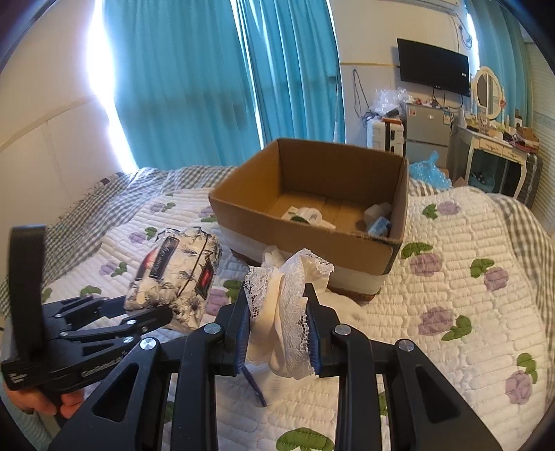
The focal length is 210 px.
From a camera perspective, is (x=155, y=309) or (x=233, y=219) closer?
(x=155, y=309)

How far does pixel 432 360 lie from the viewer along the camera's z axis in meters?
0.146

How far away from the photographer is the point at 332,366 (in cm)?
6.2

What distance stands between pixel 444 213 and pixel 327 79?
6.593 ft

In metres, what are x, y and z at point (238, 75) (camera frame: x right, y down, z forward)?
(-0.371, -1.514, 1.628)

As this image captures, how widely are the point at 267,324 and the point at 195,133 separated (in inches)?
62.07

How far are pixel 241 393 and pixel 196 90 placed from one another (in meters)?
1.707

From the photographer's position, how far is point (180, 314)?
0.560 feet

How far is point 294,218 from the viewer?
0.315 meters

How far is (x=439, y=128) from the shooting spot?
3.798ft

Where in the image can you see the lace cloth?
(288, 305)

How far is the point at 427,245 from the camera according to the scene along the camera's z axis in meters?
0.257

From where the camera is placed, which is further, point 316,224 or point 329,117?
point 329,117

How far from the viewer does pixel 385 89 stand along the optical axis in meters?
1.394

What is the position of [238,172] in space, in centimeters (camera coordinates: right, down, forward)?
(-5.3, -8.3, 28.3)

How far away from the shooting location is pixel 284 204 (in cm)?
38.6

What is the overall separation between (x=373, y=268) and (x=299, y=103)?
214.7 cm

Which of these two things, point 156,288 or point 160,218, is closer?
point 156,288
